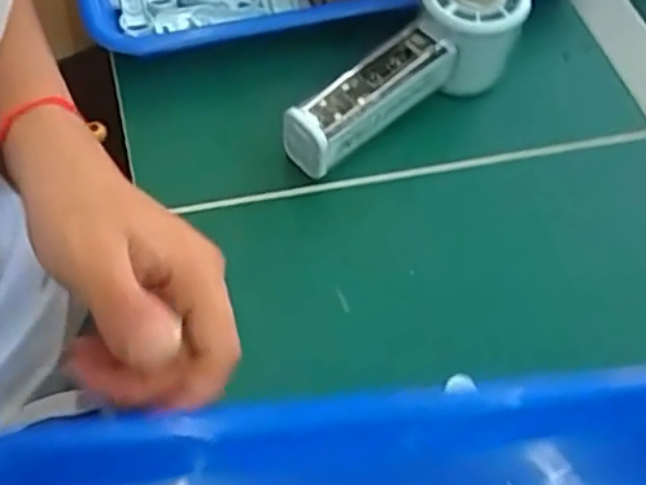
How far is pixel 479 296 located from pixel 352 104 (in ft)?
0.96

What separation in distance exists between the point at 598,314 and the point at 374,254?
23.2 cm

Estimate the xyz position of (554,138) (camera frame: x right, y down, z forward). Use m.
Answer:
(0.136, -0.062, 0.457)

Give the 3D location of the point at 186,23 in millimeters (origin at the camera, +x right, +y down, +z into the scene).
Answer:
(-83, -132, 459)

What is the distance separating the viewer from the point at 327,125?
1.288 feet

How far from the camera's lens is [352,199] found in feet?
2.41

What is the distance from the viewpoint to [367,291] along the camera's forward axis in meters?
0.72

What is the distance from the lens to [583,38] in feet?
1.59

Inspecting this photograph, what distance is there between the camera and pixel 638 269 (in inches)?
19.55

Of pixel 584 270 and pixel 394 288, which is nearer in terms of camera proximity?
pixel 584 270

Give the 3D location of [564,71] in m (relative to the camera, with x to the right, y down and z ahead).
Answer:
(0.147, -0.104, 0.472)

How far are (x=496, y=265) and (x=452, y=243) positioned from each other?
4.8cm

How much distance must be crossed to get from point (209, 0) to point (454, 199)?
28.0 cm

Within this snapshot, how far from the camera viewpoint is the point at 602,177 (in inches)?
20.19

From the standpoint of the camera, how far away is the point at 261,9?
46.8 cm

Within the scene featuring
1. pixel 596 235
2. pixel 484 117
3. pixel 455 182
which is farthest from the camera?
pixel 455 182

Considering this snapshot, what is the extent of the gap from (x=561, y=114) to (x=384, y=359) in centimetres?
32.6

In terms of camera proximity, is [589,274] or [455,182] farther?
[455,182]

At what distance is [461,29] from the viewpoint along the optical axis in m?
0.41

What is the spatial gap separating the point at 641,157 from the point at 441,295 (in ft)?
0.78

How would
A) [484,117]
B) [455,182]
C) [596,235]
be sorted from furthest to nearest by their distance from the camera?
1. [455,182]
2. [596,235]
3. [484,117]

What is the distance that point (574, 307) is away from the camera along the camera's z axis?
0.56 metres

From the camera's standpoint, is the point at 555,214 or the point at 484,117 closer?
the point at 484,117
